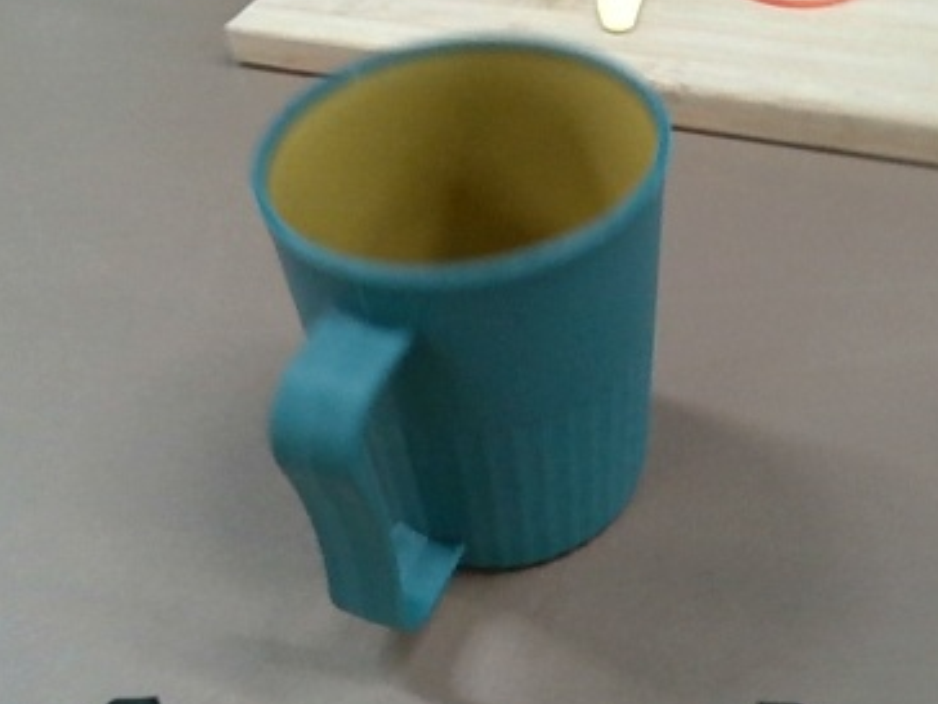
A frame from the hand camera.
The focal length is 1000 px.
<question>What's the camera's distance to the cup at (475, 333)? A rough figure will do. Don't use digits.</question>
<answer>one hundred seventy-nine millimetres</answer>
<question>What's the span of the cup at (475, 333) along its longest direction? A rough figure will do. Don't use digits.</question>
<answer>one hundred twenty millimetres</answer>
